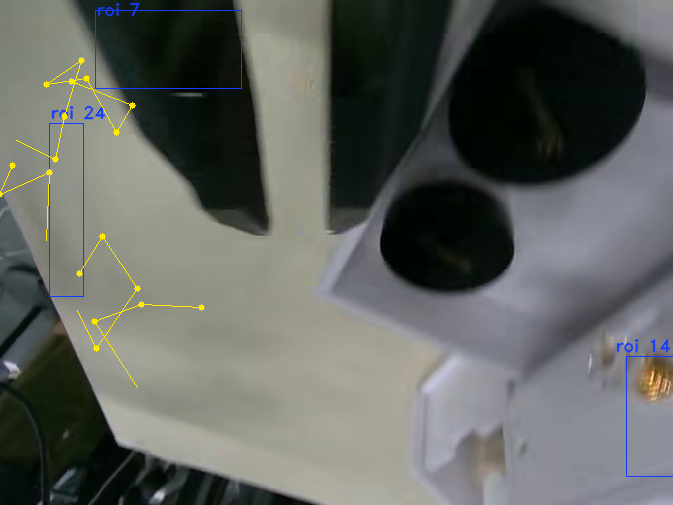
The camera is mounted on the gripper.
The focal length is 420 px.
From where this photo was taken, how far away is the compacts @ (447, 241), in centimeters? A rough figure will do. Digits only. 16
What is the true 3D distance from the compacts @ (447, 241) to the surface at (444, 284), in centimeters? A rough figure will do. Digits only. 2
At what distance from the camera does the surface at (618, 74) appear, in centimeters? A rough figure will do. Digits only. 11
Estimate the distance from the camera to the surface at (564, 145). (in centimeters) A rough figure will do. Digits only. 12
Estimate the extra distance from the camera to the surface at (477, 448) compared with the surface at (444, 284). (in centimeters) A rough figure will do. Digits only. 7
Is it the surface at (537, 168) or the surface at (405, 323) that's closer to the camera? surface at (537, 168)
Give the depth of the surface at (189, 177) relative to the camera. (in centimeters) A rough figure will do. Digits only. 7
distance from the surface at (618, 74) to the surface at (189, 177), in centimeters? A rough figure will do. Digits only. 11
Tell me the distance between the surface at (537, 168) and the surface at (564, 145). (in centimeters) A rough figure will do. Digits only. 1
